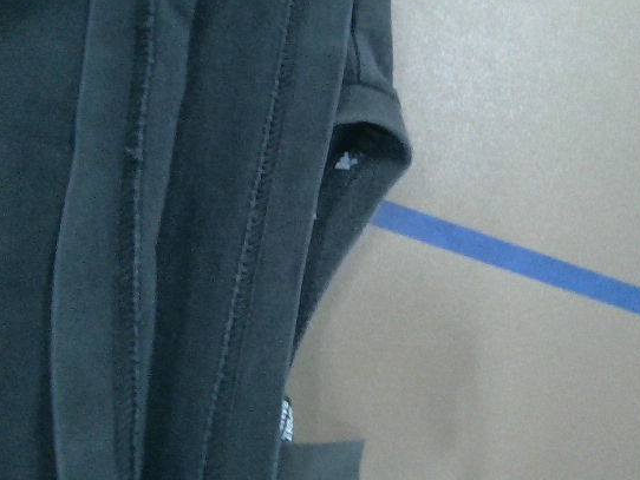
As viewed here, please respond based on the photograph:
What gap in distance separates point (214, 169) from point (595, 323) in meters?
0.147

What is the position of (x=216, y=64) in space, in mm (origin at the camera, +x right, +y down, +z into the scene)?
(-33, -57, 177)

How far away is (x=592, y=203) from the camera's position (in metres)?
0.205

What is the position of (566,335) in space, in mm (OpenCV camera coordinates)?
(89, 35, 197)

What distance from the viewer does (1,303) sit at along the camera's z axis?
0.157m

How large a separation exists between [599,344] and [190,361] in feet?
0.476

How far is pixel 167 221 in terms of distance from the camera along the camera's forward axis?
0.168m

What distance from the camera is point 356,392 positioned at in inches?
7.11

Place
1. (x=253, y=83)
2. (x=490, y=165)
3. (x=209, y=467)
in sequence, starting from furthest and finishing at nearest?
(x=490, y=165)
(x=253, y=83)
(x=209, y=467)

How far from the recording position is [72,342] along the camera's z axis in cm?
15.8

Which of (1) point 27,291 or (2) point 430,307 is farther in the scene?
(2) point 430,307

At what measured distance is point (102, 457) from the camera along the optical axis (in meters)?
0.155

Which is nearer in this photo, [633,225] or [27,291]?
[27,291]

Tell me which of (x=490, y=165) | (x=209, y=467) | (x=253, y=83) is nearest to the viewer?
(x=209, y=467)

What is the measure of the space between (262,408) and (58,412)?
5.8cm

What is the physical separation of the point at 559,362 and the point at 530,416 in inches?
0.87

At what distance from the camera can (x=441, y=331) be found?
0.619ft

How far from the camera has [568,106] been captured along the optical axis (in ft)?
0.684

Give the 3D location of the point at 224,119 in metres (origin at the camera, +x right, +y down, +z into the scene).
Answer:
(-0.030, -0.038, 0.175)

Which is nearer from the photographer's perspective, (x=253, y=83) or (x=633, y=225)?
(x=253, y=83)

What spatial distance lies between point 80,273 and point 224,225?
44mm

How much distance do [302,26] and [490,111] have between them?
2.96 inches

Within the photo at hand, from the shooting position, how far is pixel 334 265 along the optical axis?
18.1cm
